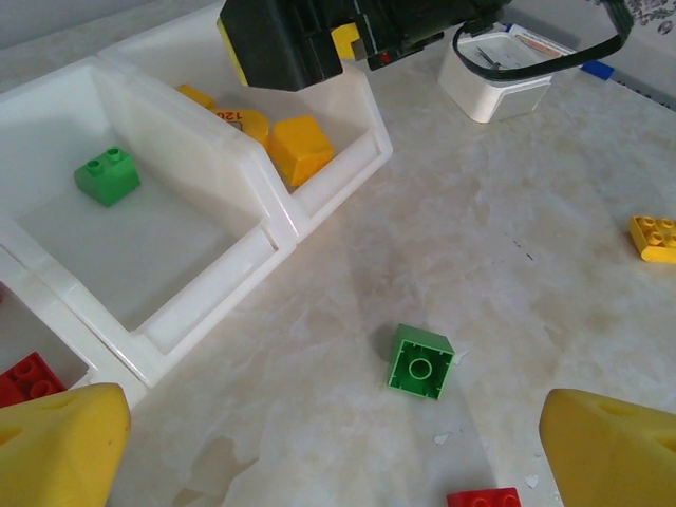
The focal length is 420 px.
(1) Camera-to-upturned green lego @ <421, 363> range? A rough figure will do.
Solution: 25 centimeters
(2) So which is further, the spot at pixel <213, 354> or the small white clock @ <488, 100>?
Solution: the small white clock @ <488, 100>
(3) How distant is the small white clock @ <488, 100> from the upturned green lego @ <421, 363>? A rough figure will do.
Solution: 28 centimeters
